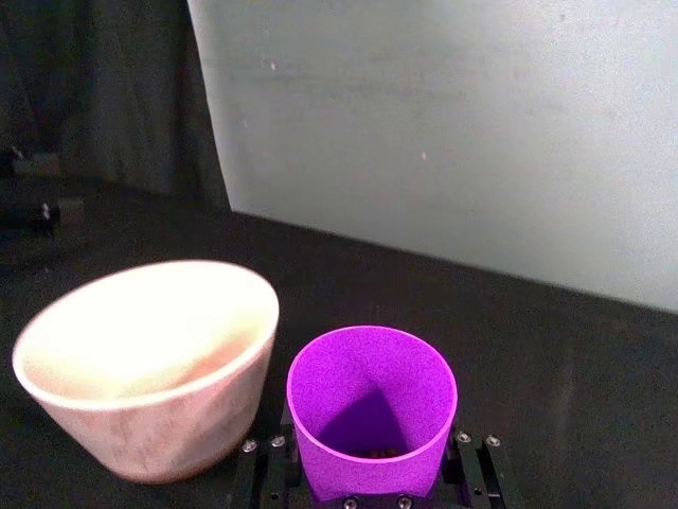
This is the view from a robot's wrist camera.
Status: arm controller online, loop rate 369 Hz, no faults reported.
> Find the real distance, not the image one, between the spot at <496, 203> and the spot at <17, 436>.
66.8 cm
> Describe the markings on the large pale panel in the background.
Faint smudges and small light specks
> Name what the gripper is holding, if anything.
A purple cup
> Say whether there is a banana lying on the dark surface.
No, there is no banana on the dark surface.
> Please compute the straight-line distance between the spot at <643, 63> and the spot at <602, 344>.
42.5 cm
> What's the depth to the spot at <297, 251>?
47.2 cm
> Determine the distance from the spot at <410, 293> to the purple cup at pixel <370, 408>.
23.6 cm
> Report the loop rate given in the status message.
The loop rate is 369 Hz.
